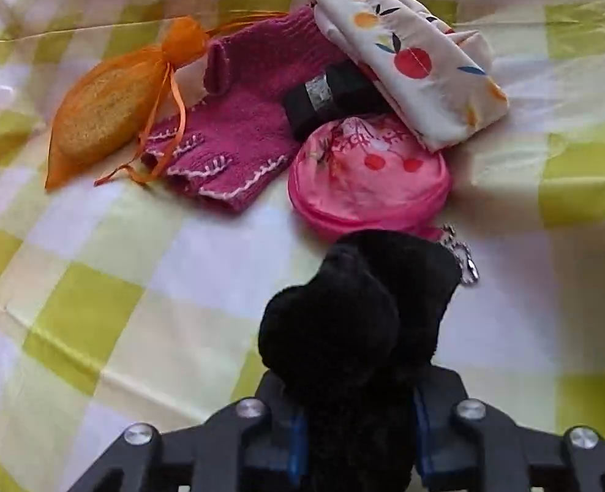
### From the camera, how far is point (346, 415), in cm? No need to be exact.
9 cm

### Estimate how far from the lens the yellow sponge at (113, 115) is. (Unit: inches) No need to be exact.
8 in

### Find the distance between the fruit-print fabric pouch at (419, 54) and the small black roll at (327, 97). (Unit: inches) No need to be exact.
2 in

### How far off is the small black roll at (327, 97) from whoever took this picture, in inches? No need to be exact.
7 in

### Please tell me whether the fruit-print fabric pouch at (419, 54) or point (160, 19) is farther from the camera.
point (160, 19)

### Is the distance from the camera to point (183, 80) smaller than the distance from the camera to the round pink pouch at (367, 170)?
no

